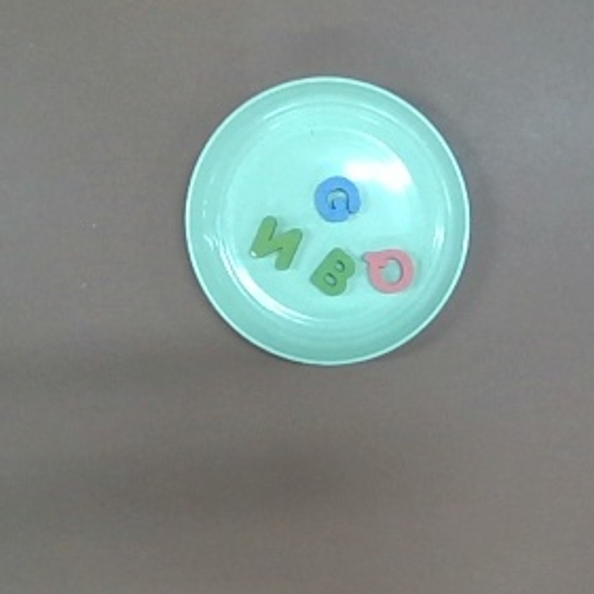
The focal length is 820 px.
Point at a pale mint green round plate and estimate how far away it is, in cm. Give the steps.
Position in the image: (326, 195)
Edge pixels: (327, 79), (327, 364)
Size in pixels = 364 − 79 = 285 px
Actual size ≈ 19.8 cm
Depth = focal length × actual size ÷ size in pixels = 820 × 19.8 ÷ 285 = 57.0 cm
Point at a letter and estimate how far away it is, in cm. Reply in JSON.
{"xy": [269, 242], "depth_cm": 59.1}
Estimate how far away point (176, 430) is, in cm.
62.1
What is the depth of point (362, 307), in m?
0.599
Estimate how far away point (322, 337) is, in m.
0.594
